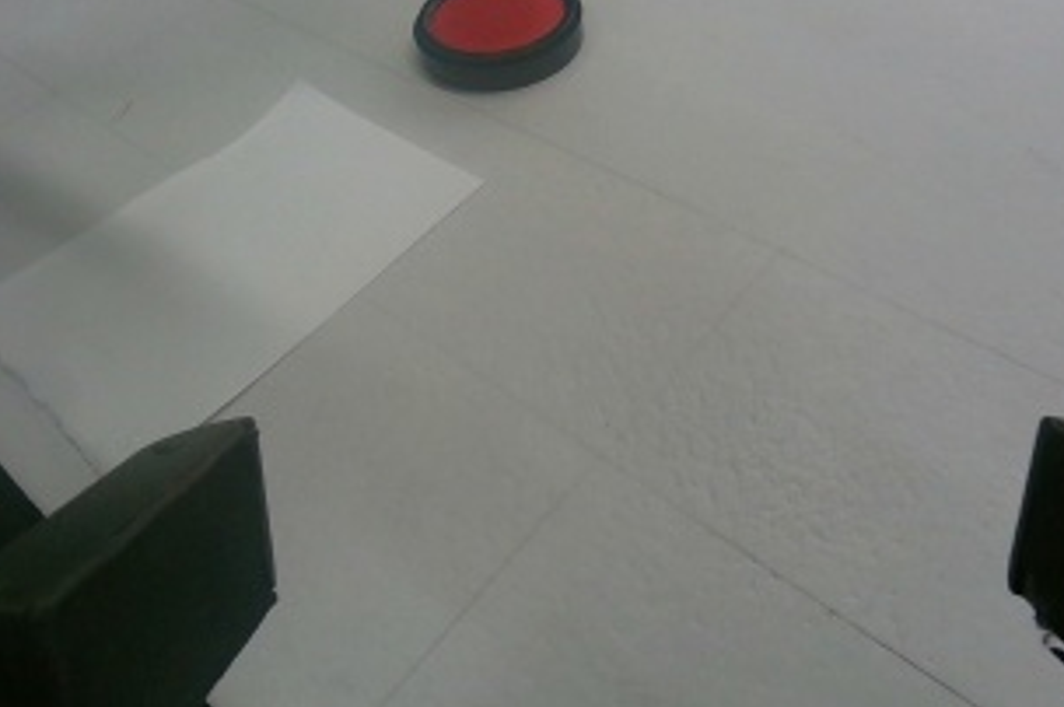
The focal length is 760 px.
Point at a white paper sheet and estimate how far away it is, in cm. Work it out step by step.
Location: (152, 320)
Edges: (36, 394), (412, 144)
Size in pixels = √((412 − 36)² + (394 − 144)²) = 452 px
Real size ≈ 15.1 cm
Distance = focal length × real size / size in pixels = 760 × 15.1 / 452 = 25.4 cm
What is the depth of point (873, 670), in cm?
17.1
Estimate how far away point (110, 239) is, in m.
0.270
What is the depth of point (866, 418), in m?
0.206
